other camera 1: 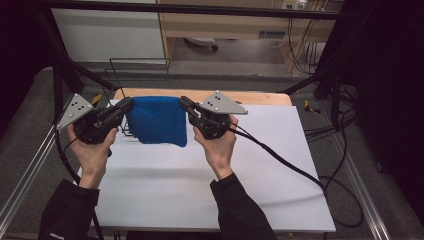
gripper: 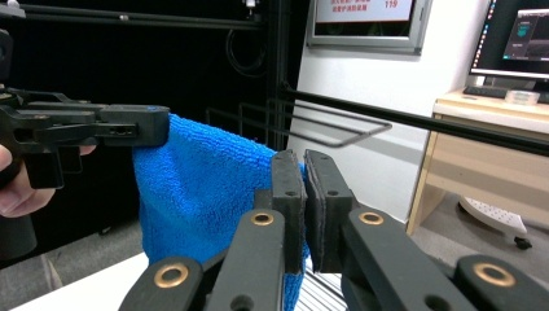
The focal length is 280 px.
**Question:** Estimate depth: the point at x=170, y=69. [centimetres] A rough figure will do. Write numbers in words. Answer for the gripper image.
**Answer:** one hundred twenty-five centimetres

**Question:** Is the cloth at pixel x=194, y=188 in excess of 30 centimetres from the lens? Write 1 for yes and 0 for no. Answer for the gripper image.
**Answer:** 0

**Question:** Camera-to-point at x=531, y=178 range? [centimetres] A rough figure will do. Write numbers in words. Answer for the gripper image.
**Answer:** one hundred nine centimetres

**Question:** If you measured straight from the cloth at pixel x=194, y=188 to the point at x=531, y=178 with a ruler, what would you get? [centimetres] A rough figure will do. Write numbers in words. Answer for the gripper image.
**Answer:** one hundred forty centimetres

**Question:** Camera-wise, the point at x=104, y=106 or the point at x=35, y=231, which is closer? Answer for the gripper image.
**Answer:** the point at x=104, y=106

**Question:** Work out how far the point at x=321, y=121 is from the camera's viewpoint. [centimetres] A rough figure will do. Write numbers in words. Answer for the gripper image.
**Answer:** one hundred sixty-nine centimetres

